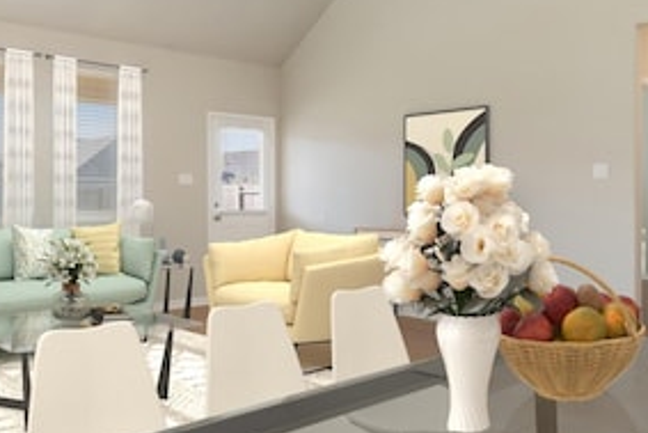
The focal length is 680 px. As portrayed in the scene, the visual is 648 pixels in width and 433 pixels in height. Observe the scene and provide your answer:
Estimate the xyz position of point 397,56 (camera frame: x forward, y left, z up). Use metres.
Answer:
(6.58, -0.73, 1.57)

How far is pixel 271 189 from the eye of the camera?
309 inches

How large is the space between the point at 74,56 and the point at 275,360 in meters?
5.11

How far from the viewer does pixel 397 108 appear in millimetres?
6600

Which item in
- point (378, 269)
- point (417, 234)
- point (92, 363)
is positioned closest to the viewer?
point (417, 234)

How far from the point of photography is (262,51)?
7.53 meters

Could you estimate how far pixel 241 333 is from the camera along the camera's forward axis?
2.10 metres

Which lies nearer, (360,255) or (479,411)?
(479,411)

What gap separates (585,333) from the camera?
53.7 inches

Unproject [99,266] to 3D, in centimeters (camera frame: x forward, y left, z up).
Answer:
(562, 184, -41)

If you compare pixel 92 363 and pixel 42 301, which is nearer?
pixel 92 363

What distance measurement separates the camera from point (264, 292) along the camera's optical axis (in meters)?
4.75

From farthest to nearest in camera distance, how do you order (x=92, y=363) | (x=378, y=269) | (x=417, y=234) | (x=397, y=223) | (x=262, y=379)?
(x=397, y=223) > (x=378, y=269) > (x=262, y=379) > (x=92, y=363) > (x=417, y=234)

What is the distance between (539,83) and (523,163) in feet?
2.19

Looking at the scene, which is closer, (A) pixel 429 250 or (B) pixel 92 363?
(A) pixel 429 250

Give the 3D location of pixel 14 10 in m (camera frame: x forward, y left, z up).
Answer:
(5.83, 2.65, 1.78)

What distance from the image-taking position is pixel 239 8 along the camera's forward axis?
6.74 meters

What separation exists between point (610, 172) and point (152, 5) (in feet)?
14.1

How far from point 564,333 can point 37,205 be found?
567 centimetres

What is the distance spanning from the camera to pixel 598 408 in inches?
69.1

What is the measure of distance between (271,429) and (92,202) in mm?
5468

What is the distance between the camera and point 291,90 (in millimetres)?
7761

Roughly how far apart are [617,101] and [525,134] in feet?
2.58
